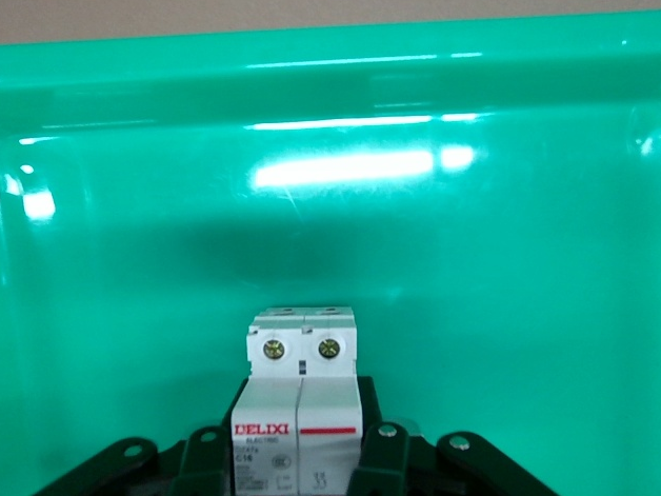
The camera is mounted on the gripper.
Compute the depth of the spot at (366,243) in camera coordinates. Measure in centimeters. Reply in plain English.
I'd estimate 17.1 cm.
what is distance of the circuit breaker at (300,409) to the camera
Measure in centimeters. Reply in plain English.
Somewhere near 11.7 cm.
What's the length of the vector from the spot at (366,243) to the circuit breaker at (300,409), in centimeters? Reply in plain English.
approx 7.6 cm
How long would a straight line from the spot at (654,234) to the spot at (382,119) be, in centimeters? Reply in plain English.
Somewhere around 12.7 cm.
Distance of the spot at (654,234) from the lens, in centimeters? Reply in plain English.
The spot at (654,234) sits about 17.2 cm away.
